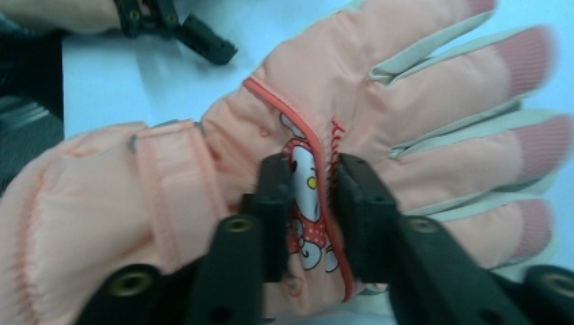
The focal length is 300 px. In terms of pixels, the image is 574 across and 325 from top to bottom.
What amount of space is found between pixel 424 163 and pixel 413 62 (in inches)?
2.12

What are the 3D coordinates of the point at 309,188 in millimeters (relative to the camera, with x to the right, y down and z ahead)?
(8, 9, 99)

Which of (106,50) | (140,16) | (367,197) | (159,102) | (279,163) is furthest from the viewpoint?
(106,50)

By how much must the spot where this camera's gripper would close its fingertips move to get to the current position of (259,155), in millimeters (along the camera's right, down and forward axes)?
(-20, -9, 7)

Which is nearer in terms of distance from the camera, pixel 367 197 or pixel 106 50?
pixel 367 197

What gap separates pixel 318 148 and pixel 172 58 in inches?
7.56

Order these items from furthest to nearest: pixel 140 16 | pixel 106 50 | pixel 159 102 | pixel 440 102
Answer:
pixel 106 50 → pixel 159 102 → pixel 140 16 → pixel 440 102

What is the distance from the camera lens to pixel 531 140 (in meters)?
0.115

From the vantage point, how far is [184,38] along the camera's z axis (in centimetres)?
20.6

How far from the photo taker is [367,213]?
7.4 centimetres

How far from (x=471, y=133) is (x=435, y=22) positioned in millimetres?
52

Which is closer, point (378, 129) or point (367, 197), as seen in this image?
point (367, 197)

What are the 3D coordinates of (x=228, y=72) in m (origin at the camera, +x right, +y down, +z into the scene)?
(-0.045, -0.069, 0.227)

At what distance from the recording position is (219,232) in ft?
0.222

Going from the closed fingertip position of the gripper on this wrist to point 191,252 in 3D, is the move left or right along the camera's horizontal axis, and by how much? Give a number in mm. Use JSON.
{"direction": "left", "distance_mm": 40}

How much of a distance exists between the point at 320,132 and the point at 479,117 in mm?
74

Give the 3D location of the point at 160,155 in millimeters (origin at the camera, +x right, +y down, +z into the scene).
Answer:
(-50, -3, 116)

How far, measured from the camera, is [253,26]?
0.245m

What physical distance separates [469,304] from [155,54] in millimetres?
270

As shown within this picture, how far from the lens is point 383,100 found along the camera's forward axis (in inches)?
4.77

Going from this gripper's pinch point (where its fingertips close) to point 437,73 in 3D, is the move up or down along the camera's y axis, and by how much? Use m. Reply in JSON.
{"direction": "up", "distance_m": 0.044}

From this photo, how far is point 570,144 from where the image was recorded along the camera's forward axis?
11.3 centimetres

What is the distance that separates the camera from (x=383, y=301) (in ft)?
0.443

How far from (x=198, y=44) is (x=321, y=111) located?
13.6 centimetres

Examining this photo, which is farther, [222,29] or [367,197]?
[222,29]

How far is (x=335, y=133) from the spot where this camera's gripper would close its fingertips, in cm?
2.1

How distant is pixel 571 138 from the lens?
0.113 metres
